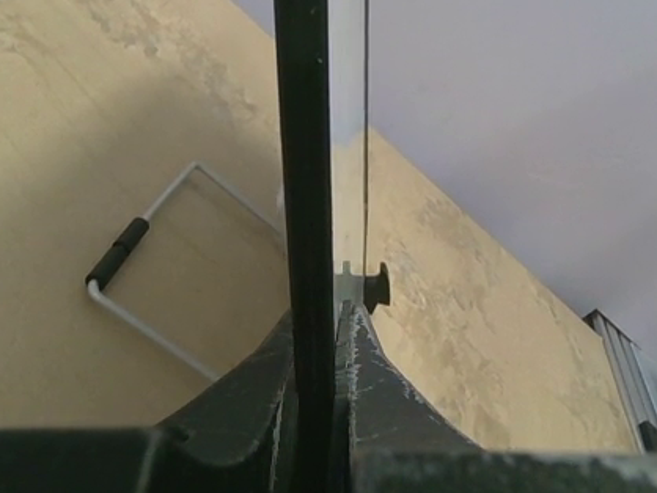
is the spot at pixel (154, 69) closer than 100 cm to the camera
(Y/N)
Y.
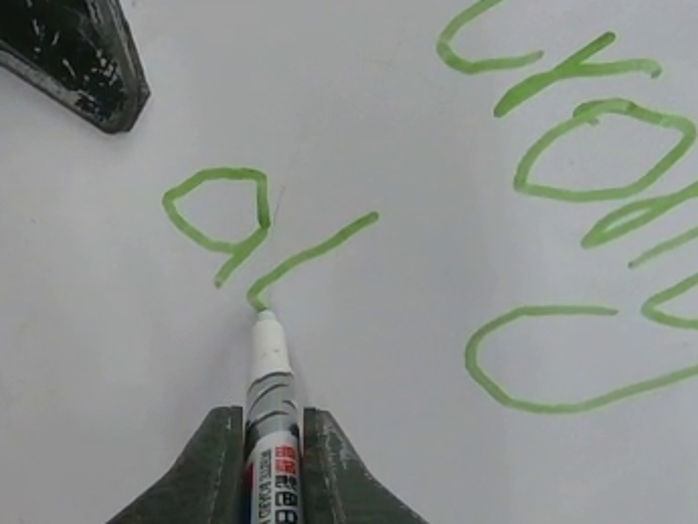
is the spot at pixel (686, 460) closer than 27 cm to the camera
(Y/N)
Y.
